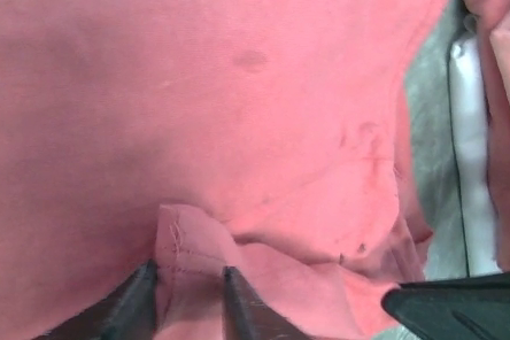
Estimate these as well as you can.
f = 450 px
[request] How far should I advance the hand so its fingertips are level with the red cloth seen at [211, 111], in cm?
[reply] 6 centimetres.
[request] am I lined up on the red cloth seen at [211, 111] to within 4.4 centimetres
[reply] Yep.
